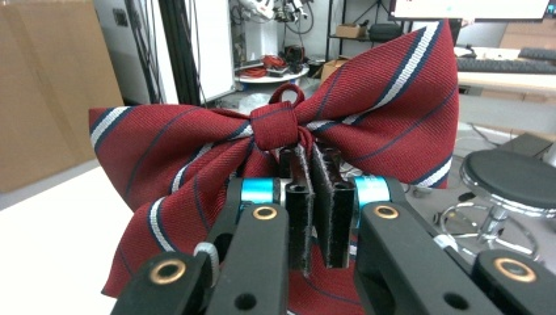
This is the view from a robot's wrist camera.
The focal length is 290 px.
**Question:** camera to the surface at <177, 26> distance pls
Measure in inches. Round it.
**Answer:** 45 inches

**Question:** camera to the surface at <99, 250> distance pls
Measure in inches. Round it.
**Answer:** 16 inches

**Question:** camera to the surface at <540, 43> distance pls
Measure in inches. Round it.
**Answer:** 69 inches

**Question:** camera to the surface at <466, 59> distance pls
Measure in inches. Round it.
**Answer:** 48 inches

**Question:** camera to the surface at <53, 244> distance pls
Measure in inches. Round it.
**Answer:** 16 inches

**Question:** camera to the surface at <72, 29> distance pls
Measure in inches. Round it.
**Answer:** 57 inches

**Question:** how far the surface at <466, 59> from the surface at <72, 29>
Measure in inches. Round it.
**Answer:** 74 inches

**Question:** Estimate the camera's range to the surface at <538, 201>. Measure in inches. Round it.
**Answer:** 32 inches

